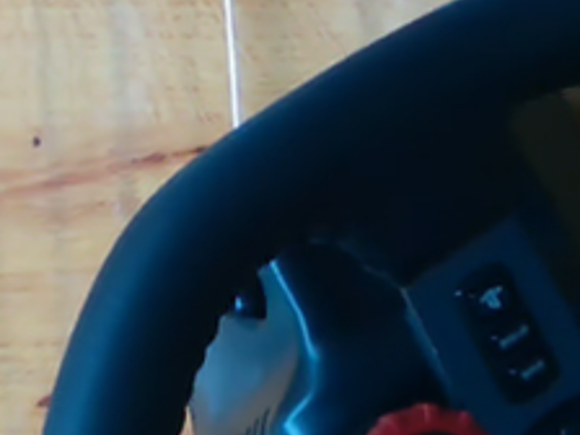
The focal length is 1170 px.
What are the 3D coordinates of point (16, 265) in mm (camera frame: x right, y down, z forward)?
(-130, 23, 552)

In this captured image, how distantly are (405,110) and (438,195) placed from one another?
0.022m

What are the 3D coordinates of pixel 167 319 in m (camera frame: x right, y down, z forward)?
(-0.024, 0.020, 0.226)

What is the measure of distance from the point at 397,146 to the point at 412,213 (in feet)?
0.054

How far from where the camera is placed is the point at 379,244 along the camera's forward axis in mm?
253

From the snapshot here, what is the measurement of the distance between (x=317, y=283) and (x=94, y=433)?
0.365ft

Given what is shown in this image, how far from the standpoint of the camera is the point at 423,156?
24.9 centimetres

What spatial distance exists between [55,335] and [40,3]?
0.153m

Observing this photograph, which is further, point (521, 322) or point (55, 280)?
point (55, 280)

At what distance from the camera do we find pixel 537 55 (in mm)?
245

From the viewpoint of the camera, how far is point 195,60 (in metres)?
0.488

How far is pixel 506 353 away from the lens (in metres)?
0.257

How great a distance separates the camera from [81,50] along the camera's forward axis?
1.680 feet

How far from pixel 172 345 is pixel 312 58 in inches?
10.07

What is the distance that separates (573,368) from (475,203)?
4.2 cm

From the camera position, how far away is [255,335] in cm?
35.9

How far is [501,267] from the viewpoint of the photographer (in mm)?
257

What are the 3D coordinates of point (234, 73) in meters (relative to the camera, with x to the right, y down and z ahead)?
(-0.023, -0.059, 0.480)

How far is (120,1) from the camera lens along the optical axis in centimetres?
49.9
